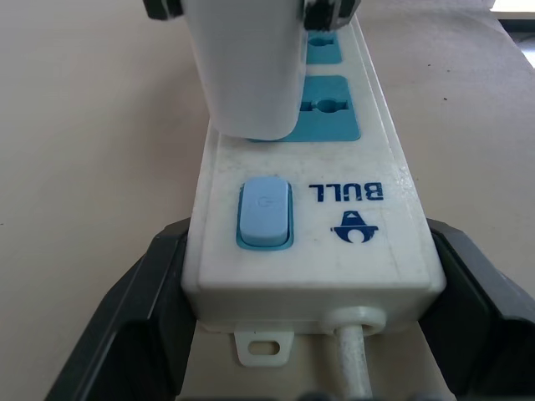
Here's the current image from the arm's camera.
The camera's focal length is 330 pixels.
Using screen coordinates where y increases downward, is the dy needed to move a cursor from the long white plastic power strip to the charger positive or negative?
negative
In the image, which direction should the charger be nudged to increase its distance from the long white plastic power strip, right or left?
left
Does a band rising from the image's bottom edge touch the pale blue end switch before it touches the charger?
yes
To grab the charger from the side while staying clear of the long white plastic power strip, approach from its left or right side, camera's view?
left
